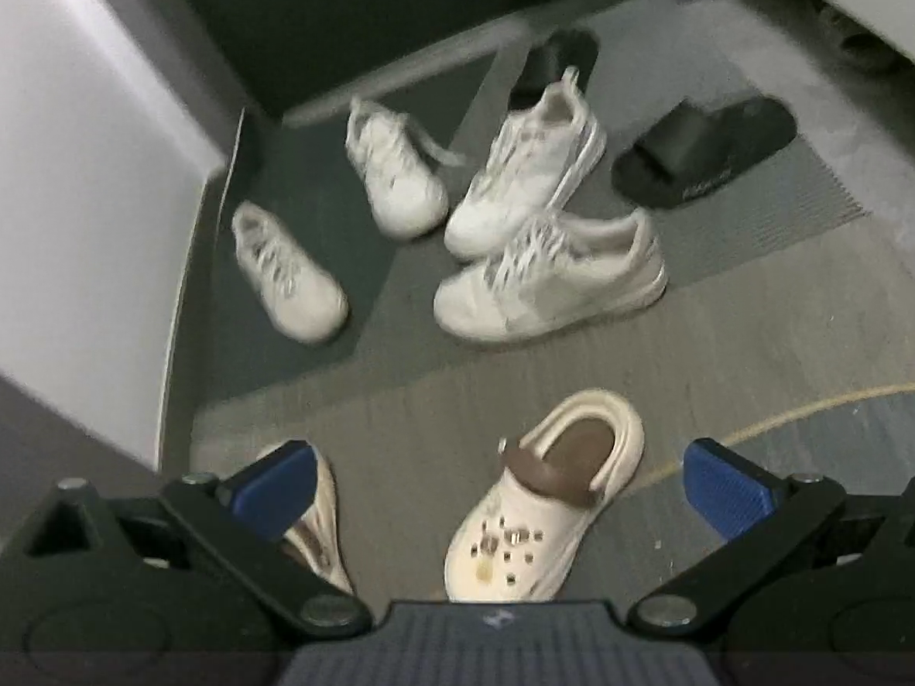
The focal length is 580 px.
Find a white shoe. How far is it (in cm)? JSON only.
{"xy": [567, 270], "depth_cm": 58.9}
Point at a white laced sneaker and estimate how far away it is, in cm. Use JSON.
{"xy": [385, 144], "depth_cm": 83.2}
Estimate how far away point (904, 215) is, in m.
0.602
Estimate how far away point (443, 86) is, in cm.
105.4
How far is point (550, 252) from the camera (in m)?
0.595
